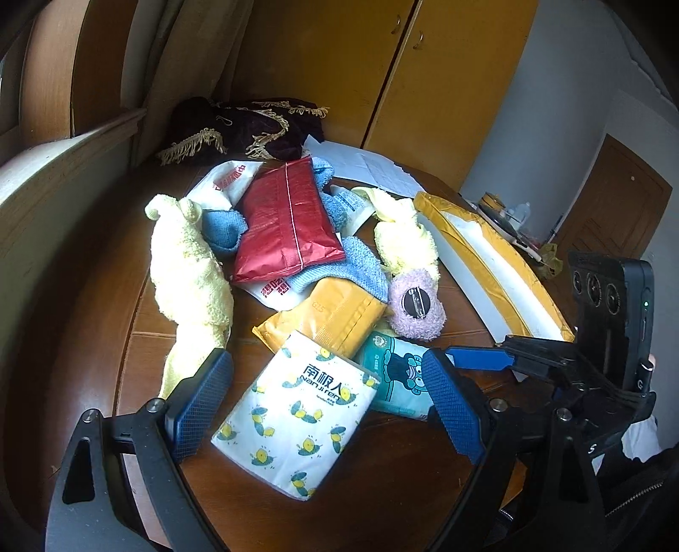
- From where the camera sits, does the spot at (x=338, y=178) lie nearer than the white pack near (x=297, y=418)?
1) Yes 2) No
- 2) No
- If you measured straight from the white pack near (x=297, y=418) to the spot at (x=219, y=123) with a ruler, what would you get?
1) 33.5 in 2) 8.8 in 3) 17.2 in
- 3) 17.2 in
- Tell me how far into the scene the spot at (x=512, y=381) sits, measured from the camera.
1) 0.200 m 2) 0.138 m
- 1) 0.200 m
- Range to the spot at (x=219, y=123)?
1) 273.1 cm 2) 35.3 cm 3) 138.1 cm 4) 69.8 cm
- 2) 35.3 cm
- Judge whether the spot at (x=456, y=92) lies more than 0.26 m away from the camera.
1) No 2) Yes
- 2) Yes
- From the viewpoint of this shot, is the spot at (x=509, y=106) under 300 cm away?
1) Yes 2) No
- 1) Yes
